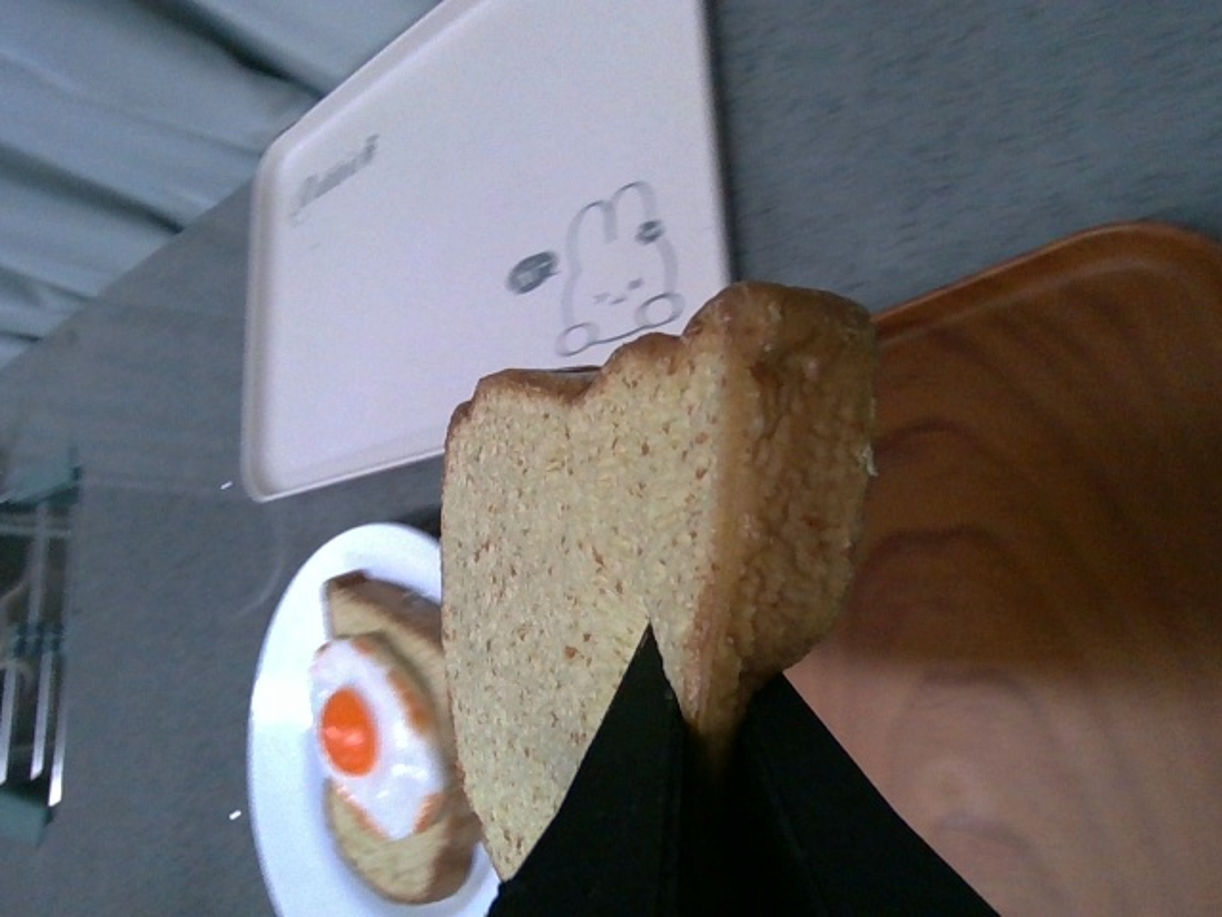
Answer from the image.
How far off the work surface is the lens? 25.3 cm
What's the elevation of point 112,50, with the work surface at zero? 12.5 cm
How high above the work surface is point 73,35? 14.3 cm
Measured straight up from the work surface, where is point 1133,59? 0.0 cm
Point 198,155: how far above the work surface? 4.3 cm
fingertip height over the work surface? 16.8 cm
